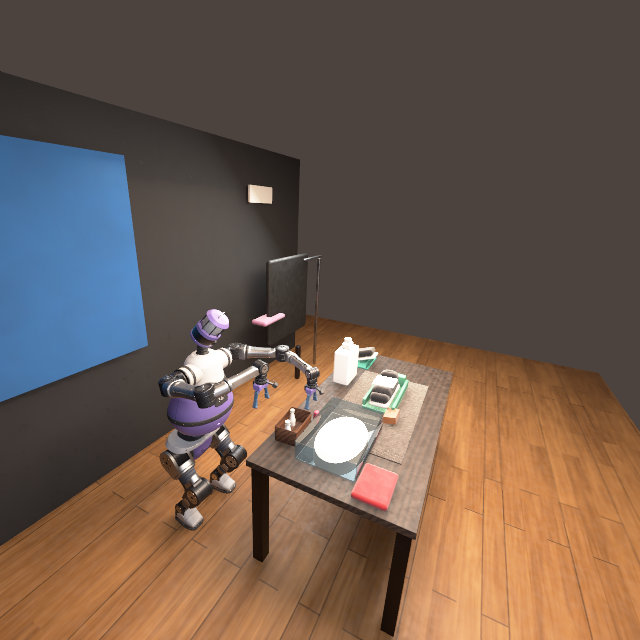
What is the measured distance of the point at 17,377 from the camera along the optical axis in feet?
6.142

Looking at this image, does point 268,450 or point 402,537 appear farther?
point 268,450

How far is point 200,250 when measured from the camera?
119.34 inches

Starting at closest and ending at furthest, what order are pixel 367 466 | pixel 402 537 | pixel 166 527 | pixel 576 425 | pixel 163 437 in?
1. pixel 402 537
2. pixel 367 466
3. pixel 166 527
4. pixel 163 437
5. pixel 576 425

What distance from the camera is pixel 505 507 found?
248.0cm

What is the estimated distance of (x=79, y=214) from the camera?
2.004 m

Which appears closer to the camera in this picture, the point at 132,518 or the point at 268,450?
the point at 268,450

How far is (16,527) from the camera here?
2.085 m

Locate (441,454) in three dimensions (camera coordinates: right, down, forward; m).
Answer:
(1.089, 1.206, 2.989)

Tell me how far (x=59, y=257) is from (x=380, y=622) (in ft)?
8.831

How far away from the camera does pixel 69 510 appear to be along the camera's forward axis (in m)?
2.277

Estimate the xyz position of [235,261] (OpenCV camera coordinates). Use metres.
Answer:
(-0.885, -0.613, 3.494)

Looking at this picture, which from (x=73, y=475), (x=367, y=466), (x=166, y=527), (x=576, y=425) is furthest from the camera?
(x=576, y=425)

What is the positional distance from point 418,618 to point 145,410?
7.849 ft

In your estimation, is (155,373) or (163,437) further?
(163,437)

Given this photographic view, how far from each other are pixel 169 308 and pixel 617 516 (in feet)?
12.525

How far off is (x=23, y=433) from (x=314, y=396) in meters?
1.779

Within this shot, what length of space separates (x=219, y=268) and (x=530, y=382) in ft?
13.548

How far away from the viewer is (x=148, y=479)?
2561mm

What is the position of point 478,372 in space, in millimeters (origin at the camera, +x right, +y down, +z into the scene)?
(2176, 721, 4579)

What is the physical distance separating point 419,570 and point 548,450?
1909mm

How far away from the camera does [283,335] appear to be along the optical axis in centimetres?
389.3

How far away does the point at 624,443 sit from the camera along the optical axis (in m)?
3.268
